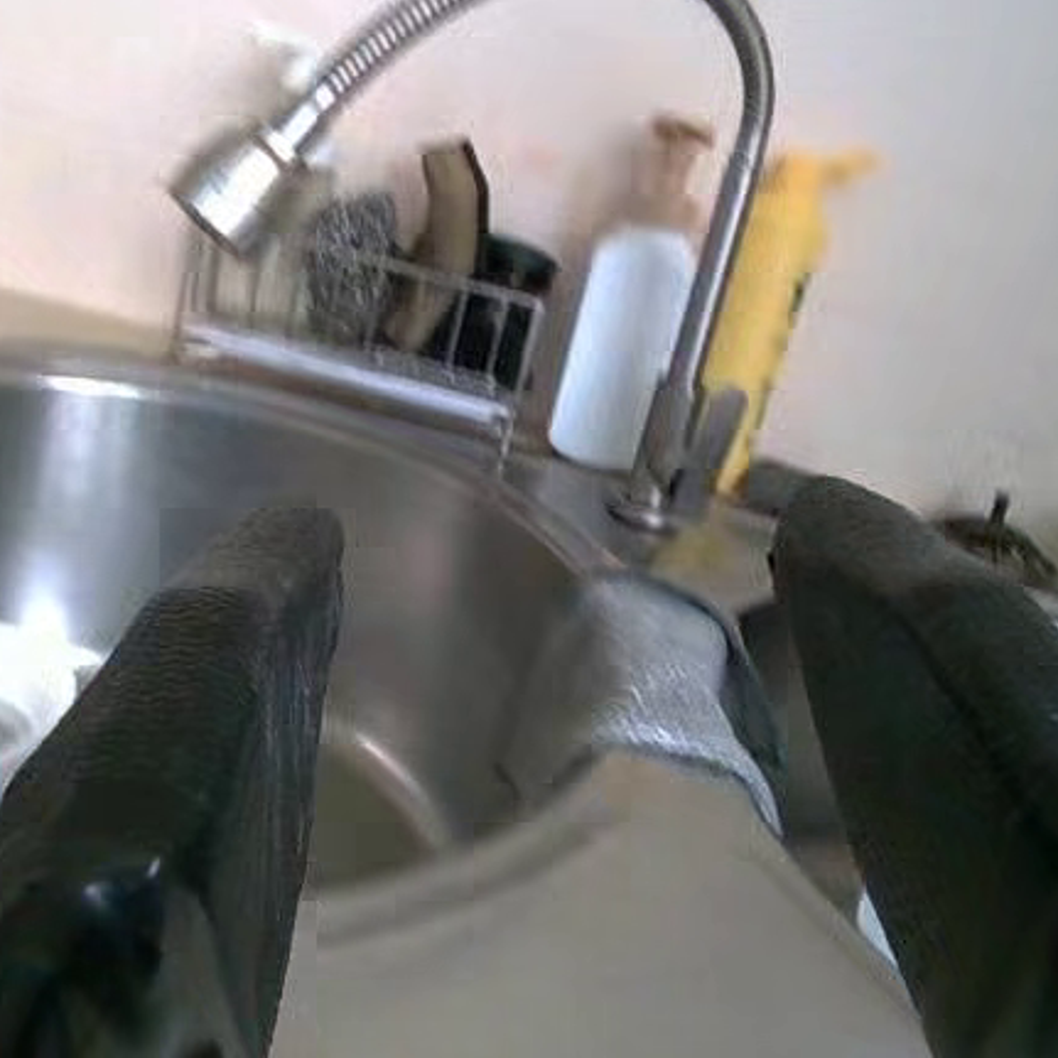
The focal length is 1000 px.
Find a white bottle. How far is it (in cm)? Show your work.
Position in the image: (639, 273)
Edges: (588, 465), (682, 122)
Apparent span = √((682 - 588)² + (465 - 122)²) = 356 px
True span ≈ 18.8 cm
Distance from the camera = focal length · true span / apparent span = 1000 · 18.8 / 356 = 52.8 cm
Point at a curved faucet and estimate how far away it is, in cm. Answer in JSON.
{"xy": [236, 185], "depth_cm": 34.1}
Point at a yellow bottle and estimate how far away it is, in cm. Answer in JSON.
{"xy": [786, 234], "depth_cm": 53.1}
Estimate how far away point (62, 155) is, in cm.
59.9
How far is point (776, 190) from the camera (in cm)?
53.5
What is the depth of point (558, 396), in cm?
55.0
